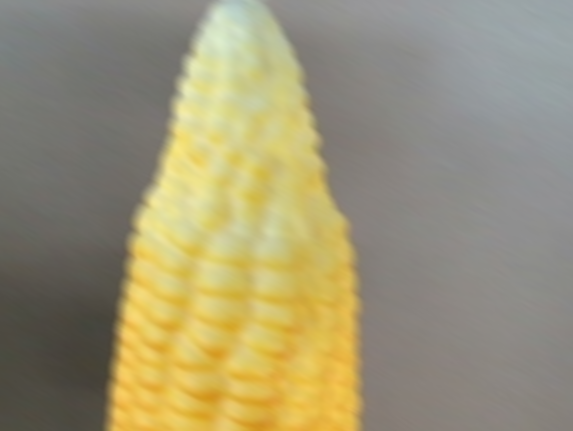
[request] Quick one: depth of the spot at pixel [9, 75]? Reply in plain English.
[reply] I'd estimate 0.334 meters.
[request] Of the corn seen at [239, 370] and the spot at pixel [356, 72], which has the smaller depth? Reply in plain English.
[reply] That would be the corn seen at [239, 370].
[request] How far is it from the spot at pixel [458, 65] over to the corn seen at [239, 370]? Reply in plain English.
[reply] Roughly 0.237 meters.
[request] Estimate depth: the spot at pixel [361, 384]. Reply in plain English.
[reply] Close to 0.349 meters.
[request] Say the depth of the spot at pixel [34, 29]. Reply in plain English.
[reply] 0.326 meters or so.
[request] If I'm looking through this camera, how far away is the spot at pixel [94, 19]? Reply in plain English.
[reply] 0.320 meters, roughly.
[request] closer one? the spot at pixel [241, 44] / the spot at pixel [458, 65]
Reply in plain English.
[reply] That would be the spot at pixel [241, 44].
